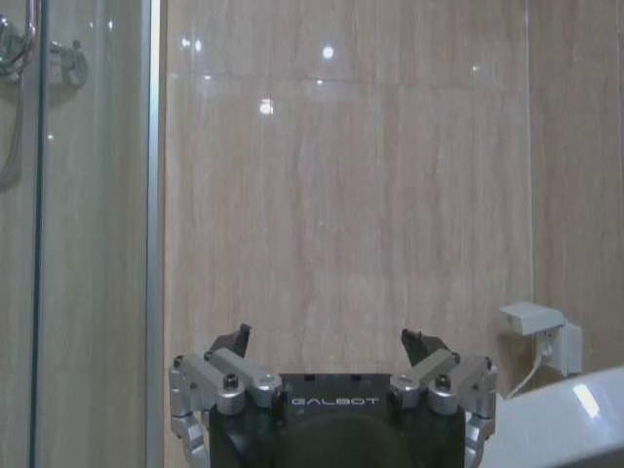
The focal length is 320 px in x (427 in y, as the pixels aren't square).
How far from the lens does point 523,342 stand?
0.935 meters

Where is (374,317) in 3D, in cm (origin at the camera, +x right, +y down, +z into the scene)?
(16.5, 16.6, 88.7)

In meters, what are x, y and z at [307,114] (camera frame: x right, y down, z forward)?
(-0.023, -0.258, 0.879)

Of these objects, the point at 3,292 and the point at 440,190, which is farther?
the point at 440,190

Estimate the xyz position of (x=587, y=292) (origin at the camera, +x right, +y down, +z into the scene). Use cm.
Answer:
(67.5, 10.0, 77.8)

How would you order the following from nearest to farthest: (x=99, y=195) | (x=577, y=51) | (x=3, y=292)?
1. (x=3, y=292)
2. (x=99, y=195)
3. (x=577, y=51)

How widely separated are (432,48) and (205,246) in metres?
0.779

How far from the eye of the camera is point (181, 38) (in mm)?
860

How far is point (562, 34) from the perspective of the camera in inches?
33.50

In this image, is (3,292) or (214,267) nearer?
(3,292)

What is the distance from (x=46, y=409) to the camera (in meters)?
0.460

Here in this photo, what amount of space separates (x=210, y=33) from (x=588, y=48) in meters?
0.977

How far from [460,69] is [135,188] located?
0.927 meters

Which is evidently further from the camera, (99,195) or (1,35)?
(99,195)

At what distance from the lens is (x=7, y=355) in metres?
0.423

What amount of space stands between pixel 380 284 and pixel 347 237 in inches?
5.39

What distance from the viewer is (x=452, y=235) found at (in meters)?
0.920

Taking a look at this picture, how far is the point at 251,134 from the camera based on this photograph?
0.862 metres

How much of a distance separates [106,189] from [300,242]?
45.4cm

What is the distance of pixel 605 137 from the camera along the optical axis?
736mm

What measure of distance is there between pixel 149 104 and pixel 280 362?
605 millimetres

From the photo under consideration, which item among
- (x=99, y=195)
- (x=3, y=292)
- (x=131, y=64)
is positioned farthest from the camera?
(x=131, y=64)

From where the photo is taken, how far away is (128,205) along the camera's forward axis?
2.360 feet
